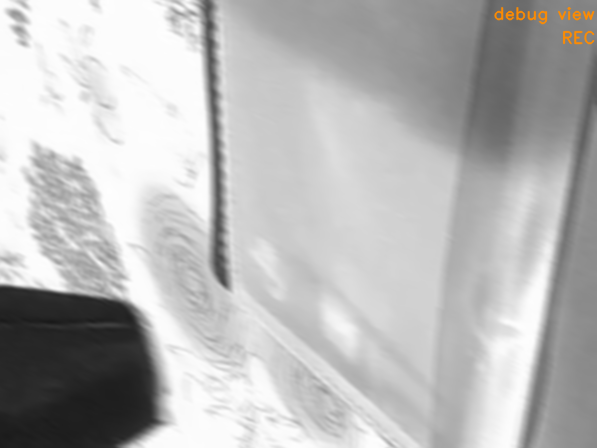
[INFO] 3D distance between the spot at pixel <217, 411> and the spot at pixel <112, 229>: 48 millimeters
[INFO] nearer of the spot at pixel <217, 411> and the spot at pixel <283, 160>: the spot at pixel <283, 160>
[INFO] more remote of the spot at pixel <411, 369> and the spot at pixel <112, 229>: the spot at pixel <112, 229>
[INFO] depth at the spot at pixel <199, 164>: 194 millimeters
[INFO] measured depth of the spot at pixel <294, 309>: 165 millimeters
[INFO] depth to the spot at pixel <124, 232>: 239 millimeters
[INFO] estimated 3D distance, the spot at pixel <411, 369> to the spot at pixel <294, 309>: 27 millimeters
